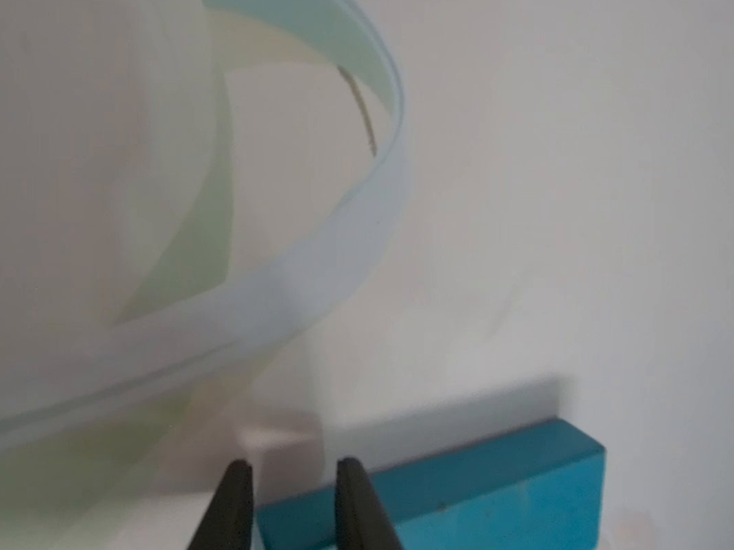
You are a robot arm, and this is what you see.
Q1. lateral offset of the blue block from the end effector's fingertips. Use centimeters. Round it. Use a full sentence.
A1. The horizontal offset in the image from the tool tip to the blue block is 5 cm to the right.

Q2. Tell me the distance from the camera to the blue block. Use centimeters. Round it. Use a full sentence.
A2. Judging by eye, the blue block is 11 cm from the camera.

